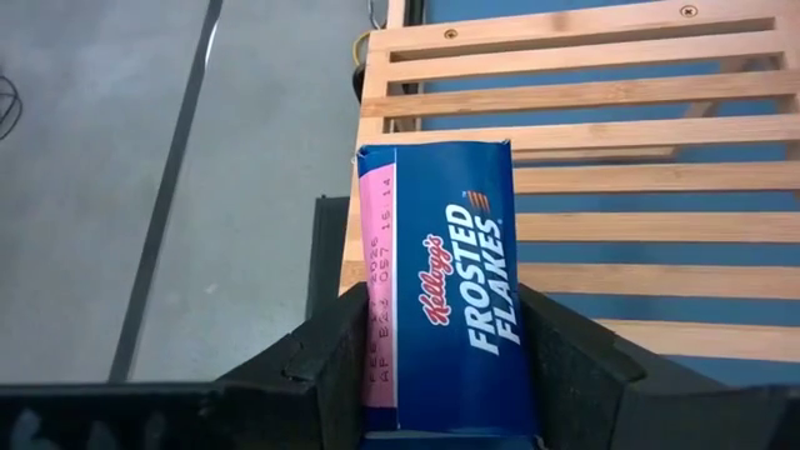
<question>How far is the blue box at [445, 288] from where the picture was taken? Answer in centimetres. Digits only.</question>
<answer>9</answer>
